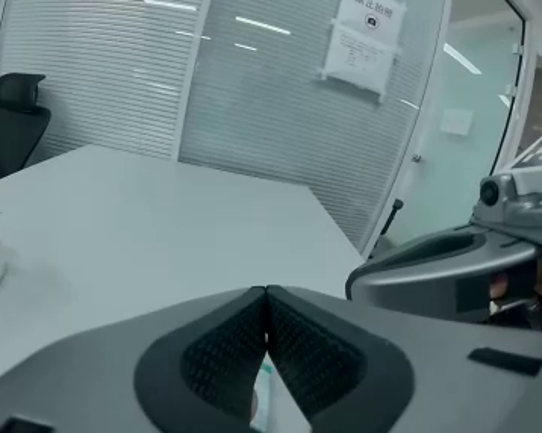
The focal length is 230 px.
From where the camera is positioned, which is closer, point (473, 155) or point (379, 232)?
point (379, 232)

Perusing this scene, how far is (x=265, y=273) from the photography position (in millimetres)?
449

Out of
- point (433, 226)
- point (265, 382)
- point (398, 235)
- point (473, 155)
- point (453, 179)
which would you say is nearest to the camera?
point (265, 382)

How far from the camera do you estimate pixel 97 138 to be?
801 millimetres

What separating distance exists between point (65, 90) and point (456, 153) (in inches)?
104.25

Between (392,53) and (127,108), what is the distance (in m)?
1.194

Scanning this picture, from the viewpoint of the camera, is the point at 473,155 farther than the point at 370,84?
Yes

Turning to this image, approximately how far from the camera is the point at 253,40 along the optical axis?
73.0cm

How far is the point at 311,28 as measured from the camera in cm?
73.1

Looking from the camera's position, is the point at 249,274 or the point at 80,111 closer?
the point at 249,274

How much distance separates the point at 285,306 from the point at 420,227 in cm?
235.6

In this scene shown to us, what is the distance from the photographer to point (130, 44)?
65.2cm

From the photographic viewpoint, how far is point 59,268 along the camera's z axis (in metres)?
0.292

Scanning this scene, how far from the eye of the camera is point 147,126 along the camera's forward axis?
818 mm

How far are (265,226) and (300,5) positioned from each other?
34.72 inches

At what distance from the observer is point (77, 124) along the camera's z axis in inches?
29.74

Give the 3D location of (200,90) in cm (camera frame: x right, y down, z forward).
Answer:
(-28.2, -49.7, 79.2)

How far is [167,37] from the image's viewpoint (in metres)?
0.667

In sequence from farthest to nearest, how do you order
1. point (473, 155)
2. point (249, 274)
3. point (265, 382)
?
1. point (473, 155)
2. point (249, 274)
3. point (265, 382)

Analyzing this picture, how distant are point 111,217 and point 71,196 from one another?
0.147 meters

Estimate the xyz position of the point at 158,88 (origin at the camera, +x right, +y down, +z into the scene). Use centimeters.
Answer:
(-45.2, -49.7, 75.6)

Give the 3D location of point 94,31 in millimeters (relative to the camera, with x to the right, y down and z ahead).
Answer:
(-726, -724, 590)

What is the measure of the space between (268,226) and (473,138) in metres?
1.957
